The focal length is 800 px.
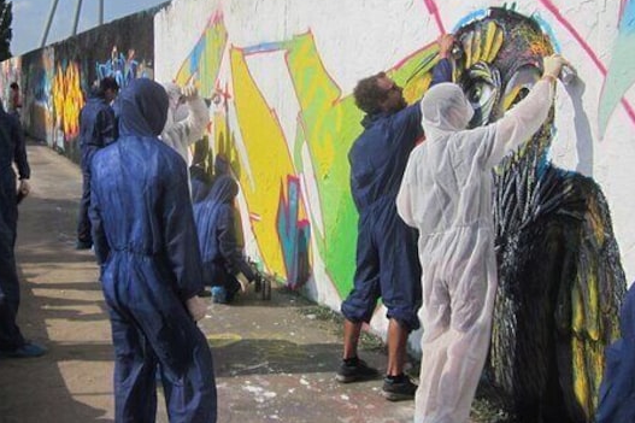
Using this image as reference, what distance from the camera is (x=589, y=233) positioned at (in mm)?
3745

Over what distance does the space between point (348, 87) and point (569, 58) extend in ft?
6.80

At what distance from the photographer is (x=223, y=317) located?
19.9ft

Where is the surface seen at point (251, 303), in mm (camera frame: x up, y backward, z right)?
(-749, -6526, -544)

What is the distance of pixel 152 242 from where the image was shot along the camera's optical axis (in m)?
3.10

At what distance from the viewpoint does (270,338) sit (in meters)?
5.60

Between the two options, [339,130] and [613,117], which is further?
[339,130]

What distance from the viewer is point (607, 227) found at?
365cm

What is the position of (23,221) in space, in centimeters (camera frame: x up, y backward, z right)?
(-13, -1012, -383)

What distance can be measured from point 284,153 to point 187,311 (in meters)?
3.51

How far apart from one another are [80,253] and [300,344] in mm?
3706

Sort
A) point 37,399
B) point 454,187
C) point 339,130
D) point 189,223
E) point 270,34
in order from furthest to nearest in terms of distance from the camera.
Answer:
1. point 270,34
2. point 339,130
3. point 37,399
4. point 454,187
5. point 189,223

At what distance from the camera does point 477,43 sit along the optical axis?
4356 mm

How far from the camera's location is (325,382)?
4.76 m

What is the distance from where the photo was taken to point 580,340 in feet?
12.5

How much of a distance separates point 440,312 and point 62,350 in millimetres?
2783

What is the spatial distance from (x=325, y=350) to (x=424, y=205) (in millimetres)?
1929

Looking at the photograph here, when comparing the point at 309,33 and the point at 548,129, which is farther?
the point at 309,33

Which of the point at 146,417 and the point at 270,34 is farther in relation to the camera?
the point at 270,34

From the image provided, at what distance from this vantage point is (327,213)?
600cm

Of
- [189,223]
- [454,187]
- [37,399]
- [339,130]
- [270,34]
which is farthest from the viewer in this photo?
[270,34]

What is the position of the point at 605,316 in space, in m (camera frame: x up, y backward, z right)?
(-0.46, -3.67, 1.26)

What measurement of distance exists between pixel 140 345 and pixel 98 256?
18.9 inches
